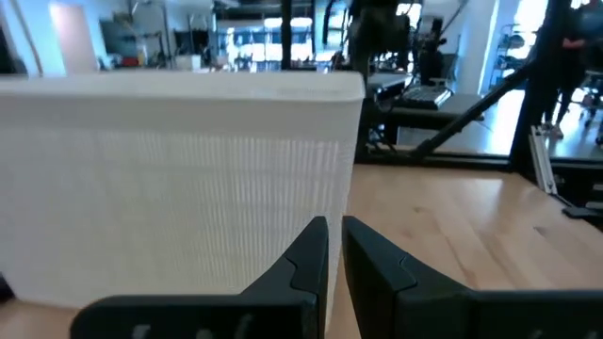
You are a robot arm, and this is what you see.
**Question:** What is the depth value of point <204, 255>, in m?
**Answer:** The depth is 0.244 metres.

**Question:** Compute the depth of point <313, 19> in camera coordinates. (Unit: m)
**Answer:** The depth is 1.113 metres.

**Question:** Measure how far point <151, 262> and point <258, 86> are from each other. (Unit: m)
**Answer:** ~0.279 metres

